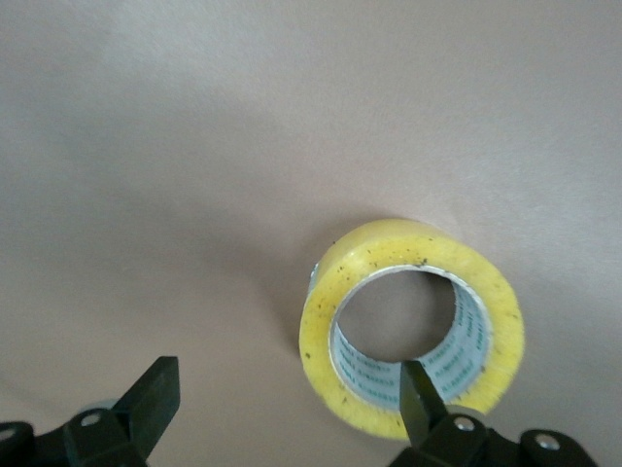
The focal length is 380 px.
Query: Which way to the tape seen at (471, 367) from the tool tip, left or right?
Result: My answer: right.
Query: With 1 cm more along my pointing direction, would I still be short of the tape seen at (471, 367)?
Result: yes
